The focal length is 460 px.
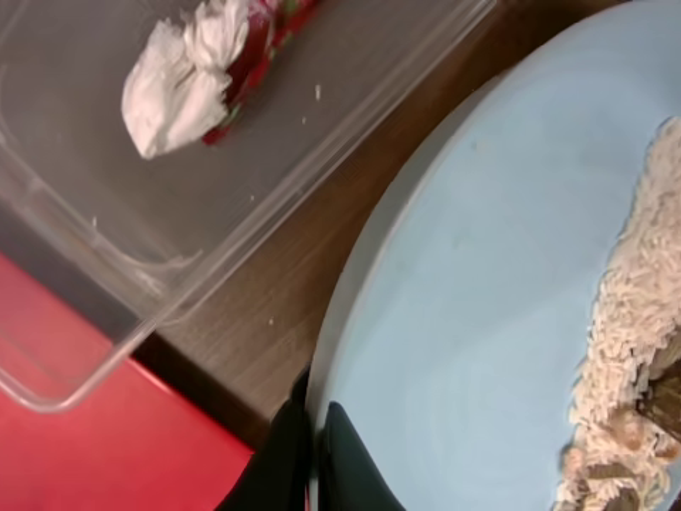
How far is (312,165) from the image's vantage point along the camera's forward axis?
0.807ft

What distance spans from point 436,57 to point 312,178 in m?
0.086

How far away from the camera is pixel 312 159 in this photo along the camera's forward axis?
0.806 ft

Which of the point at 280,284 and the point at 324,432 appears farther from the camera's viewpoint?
the point at 280,284

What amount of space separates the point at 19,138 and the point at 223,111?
0.133 metres

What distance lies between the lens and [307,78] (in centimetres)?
23.7

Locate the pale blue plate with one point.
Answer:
(500,286)

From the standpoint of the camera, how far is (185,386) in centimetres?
28.2

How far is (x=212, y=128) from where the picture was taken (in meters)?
0.230

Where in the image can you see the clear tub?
[46, 305]

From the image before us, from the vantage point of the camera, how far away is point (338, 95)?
0.238 meters

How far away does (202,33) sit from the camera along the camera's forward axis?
19.6 cm

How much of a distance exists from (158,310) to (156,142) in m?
0.104

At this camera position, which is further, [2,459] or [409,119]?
[2,459]

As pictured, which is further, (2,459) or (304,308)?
(2,459)

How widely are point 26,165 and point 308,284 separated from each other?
0.177m

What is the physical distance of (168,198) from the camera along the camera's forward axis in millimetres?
253

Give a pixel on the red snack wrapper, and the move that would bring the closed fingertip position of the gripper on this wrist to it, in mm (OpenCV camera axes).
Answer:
(281, 23), offset (-22, -147, 127)

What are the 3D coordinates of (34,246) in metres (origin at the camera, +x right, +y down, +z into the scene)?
(-0.183, -0.005, 0.262)

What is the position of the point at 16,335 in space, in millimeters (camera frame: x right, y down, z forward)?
(-205, 51, 276)
